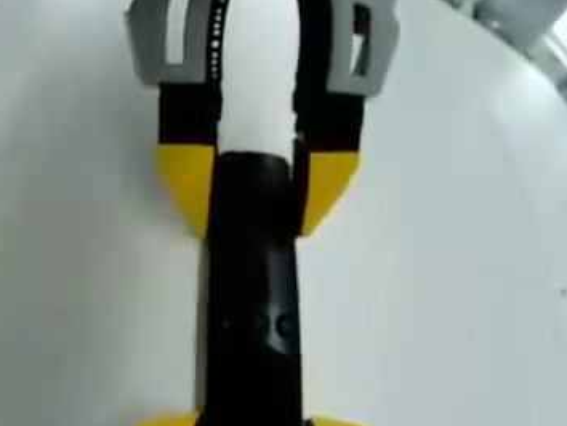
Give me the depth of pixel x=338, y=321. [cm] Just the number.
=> 15.7
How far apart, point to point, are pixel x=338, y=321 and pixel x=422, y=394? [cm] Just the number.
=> 6.5
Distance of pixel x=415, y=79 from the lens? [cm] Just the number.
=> 31.1
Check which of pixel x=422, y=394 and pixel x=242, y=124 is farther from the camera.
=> pixel x=242, y=124
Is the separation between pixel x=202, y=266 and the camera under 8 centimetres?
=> Nope.
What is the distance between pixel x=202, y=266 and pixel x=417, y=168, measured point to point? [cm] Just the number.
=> 17.0
